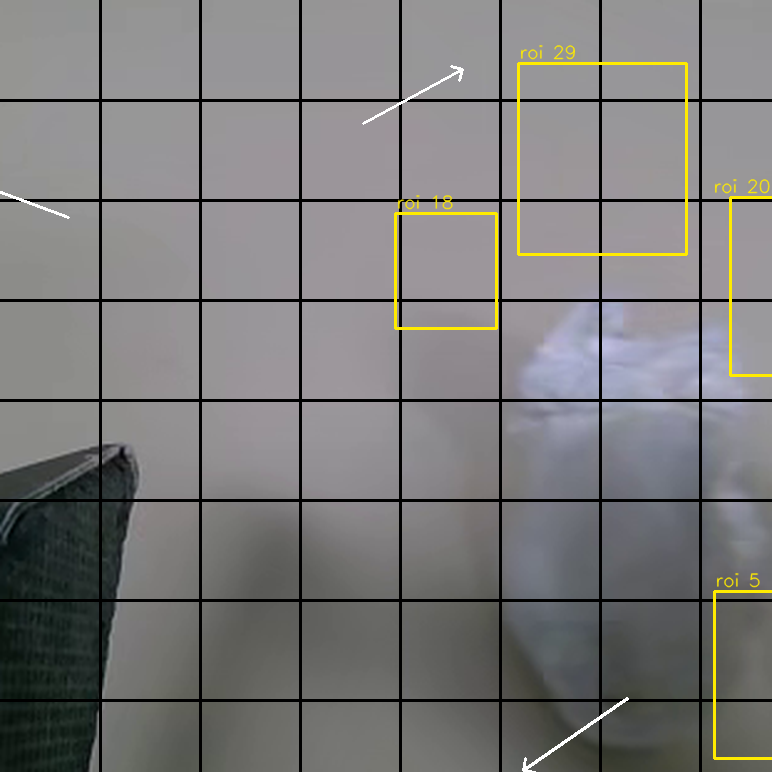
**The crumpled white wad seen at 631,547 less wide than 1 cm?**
No

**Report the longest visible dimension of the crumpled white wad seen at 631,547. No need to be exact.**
close to 5 cm

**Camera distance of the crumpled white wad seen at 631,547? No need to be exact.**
About 11 cm.

